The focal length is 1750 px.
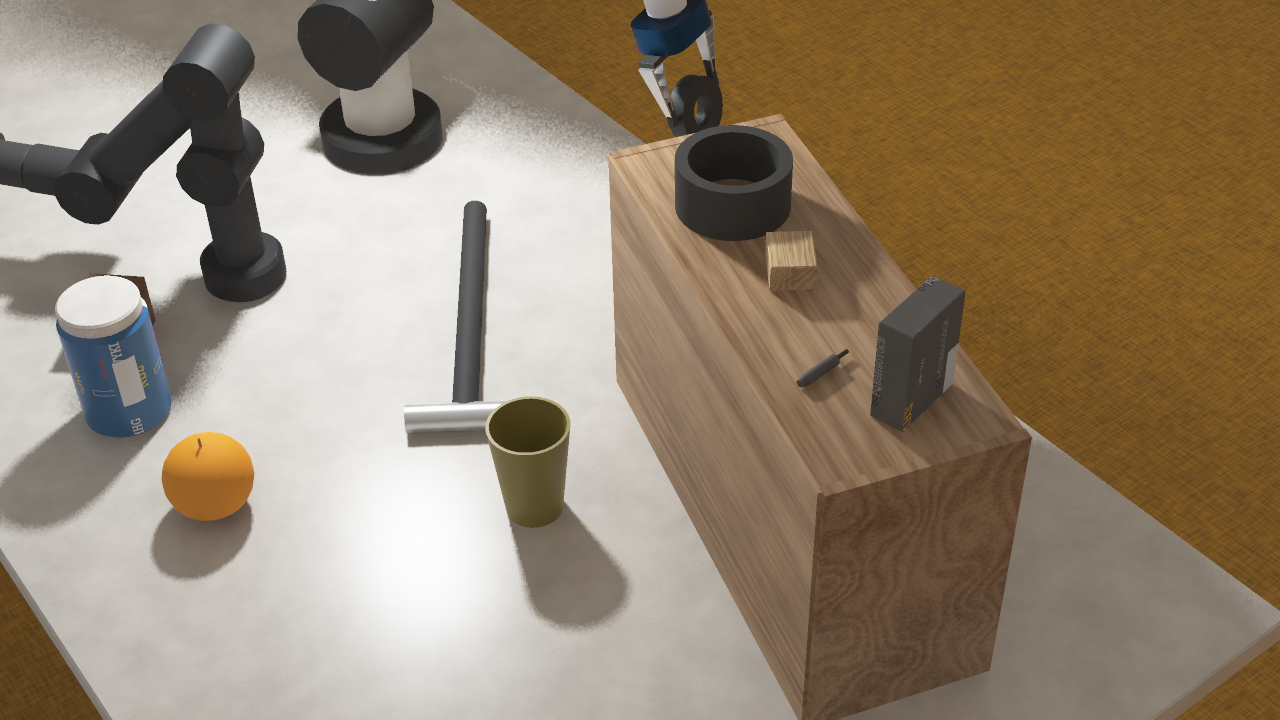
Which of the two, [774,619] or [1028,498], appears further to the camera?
[1028,498]

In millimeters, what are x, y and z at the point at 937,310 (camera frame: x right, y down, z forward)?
(207, -35, 1223)

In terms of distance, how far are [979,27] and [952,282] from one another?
814mm

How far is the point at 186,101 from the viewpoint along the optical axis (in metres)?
1.65

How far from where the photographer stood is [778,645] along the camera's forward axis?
1.40 m

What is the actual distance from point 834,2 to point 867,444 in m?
2.44

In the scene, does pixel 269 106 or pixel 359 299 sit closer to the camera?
pixel 359 299

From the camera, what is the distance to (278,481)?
160.7 centimetres

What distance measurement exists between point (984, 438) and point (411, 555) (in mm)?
540

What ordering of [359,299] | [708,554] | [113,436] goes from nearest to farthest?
1. [708,554]
2. [113,436]
3. [359,299]

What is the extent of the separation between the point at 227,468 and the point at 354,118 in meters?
0.56

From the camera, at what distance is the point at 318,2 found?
73.04 inches

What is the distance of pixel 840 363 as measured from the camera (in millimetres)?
1318

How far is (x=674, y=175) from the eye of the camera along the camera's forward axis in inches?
59.16

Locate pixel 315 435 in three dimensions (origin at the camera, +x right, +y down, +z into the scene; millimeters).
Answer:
(-306, 71, 1652)

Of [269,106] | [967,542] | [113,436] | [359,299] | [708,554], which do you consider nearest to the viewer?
[967,542]

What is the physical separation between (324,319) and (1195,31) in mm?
2268

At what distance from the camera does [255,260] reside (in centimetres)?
179.3

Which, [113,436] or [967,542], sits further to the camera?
[113,436]

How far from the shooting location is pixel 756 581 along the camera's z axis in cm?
141.2

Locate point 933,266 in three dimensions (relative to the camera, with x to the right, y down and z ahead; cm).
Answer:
(48.7, -15.5, 291.0)

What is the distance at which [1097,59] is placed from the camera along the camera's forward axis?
3.38 m

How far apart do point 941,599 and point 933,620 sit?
0.076ft
